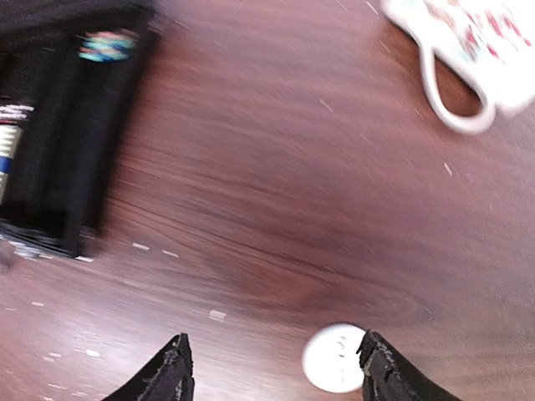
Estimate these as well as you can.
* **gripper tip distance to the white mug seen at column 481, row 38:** 238 mm
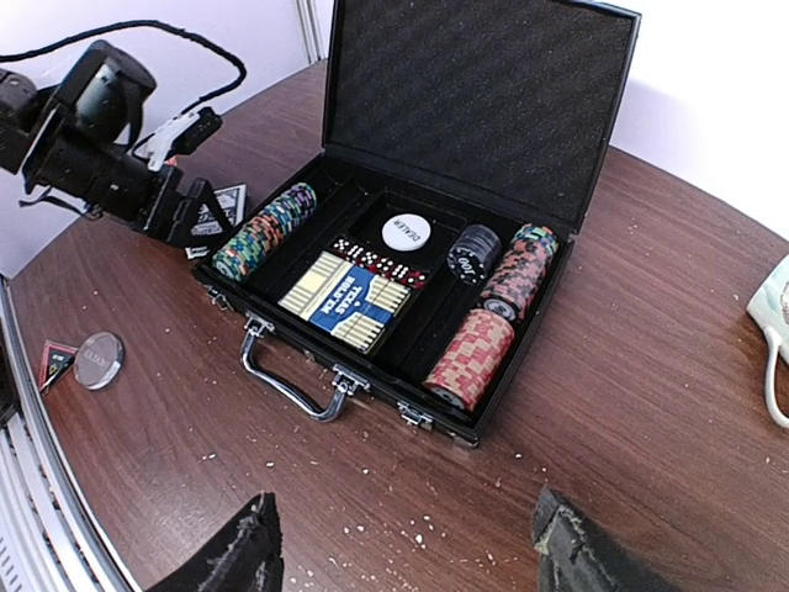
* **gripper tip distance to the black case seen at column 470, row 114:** 356 mm
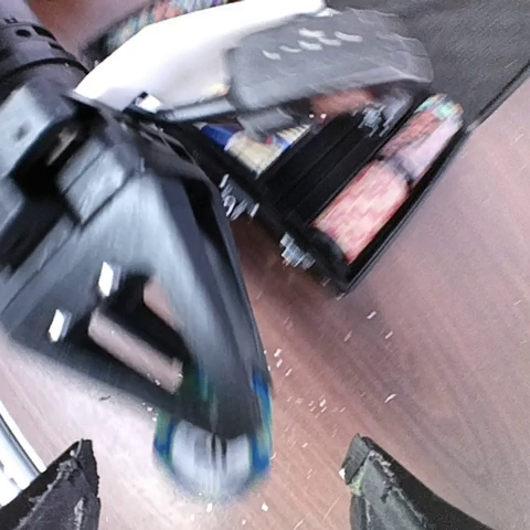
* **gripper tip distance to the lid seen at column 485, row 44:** 353 mm
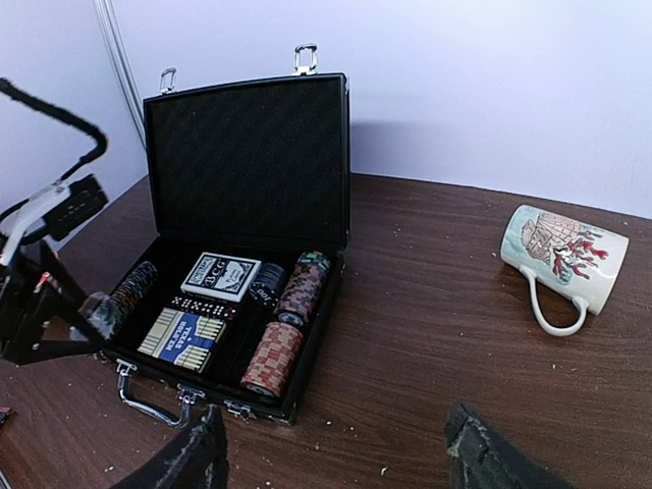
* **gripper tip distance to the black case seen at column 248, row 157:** 376 mm
